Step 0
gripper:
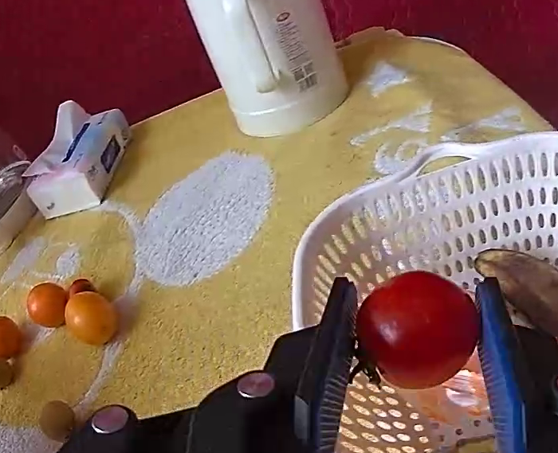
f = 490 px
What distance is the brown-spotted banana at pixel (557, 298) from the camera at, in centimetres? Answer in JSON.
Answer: {"result_cm": 20}
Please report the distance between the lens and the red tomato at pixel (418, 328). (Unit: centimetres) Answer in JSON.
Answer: {"result_cm": 10}
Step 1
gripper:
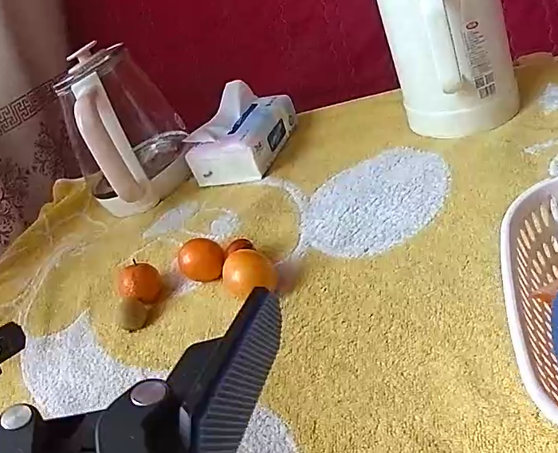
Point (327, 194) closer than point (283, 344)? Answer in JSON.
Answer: {"result": false}
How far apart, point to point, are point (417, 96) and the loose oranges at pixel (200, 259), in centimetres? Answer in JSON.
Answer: {"result_cm": 26}
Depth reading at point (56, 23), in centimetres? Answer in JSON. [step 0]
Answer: {"result_cm": 85}
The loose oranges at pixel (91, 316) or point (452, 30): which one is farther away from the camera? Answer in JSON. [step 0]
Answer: {"result": "point (452, 30)"}
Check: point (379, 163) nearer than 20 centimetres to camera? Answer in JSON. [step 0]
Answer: {"result": false}
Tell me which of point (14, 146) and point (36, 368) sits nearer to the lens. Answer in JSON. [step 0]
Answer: {"result": "point (36, 368)"}
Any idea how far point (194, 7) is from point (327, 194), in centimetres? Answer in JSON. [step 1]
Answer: {"result_cm": 70}
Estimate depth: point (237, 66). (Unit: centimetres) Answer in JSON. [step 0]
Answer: {"result_cm": 43}
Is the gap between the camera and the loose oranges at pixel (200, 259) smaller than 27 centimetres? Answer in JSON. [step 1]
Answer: {"result": false}
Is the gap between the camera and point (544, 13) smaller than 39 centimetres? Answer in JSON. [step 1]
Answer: {"result": false}
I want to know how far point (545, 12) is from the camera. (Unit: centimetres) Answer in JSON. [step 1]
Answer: {"result_cm": 72}
